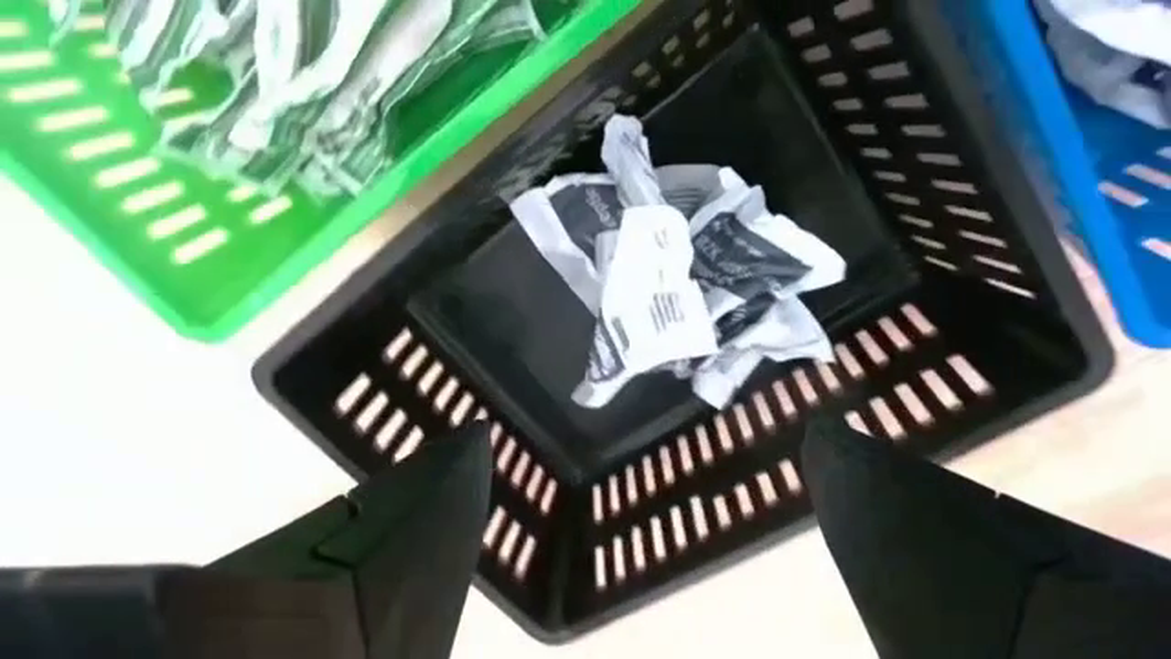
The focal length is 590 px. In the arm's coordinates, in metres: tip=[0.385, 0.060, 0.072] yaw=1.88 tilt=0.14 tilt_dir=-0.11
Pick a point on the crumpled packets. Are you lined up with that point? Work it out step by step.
Crumpled packets: pixel (676, 284)
Where the gripper would land: (642, 358)
Offset right in the image ≈ 0.008 m
Offset up in the image ≈ 0.015 m
Image right, in the arm's axes = (cos(yaw), sin(yaw)) = (cos(1.88), sin(1.88)) = (-0.304, 0.953)
Image up, in the arm's axes = (-sin(yaw), cos(yaw)) = (-0.953, -0.304)
Move = offset right × image right + offset up × image up = 0.008 × (-0.304, 0.953) + 0.015 × (-0.953, -0.304) = (-0.017, 0.003) m
Goal = tip + move = (0.385, 0.060) + (-0.017, 0.003) = (0.368, 0.063) m
Length of the move = √((-0.017)² + 0.003²) = 0.017 m
Lined up (within 0.02 m)? 0.017 < 0.02, so yes
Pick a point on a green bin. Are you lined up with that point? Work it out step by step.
Green bin: pixel (165, 238)
Where the gripper would land: (642, 358)
Offset right in the image ≈ -0.107 m
Offset up in the image ≈ 0.027 m
Image right, in the arm's axes = (cos(yaw), sin(yaw)) = (cos(1.88), sin(1.88)) = (-0.304, 0.953)
Image up, in the arm's axes = (-sin(yaw), cos(yaw)) = (-0.953, -0.304)
Move = offset right × image right + offset up × image up = -0.107 × (-0.304, 0.953) + 0.027 × (-0.953, -0.304) = (0.007, -0.110) m
Goal = tip + move = (0.385, 0.060) + (0.007, -0.110) = (0.392, -0.050) m
Length of the move = √(0.007² + (-0.110)²) = 0.110 m
Lined up (within 0.02 m)? 0.110 ≥ 0.02, so no
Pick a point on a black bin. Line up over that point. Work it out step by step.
Black bin: pixel (952, 291)
Where the gripper would land: (642, 358)
Offset right in the image ≈ 0.080 m
Offset up in the image ≈ 0.008 m
Image right, in the arm's axes = (cos(yaw), sin(yaw)) = (cos(1.88), sin(1.88)) = (-0.304, 0.953)
Image up, in the arm's axes = (-sin(yaw), cos(yaw)) = (-0.953, -0.304)
Move = offset right × image right + offset up × image up = 0.080 × (-0.304, 0.953) + 0.008 × (-0.953, -0.304) = (-0.032, 0.074) m
Goal = tip + move = (0.385, 0.060) + (-0.032, 0.074) = (0.353, 0.134) m
Length of the move = √((-0.032)² + 0.074²) = 0.081 m
Lined up to begin with (within 0.02 m)? 0.081 ≥ 0.02, so no
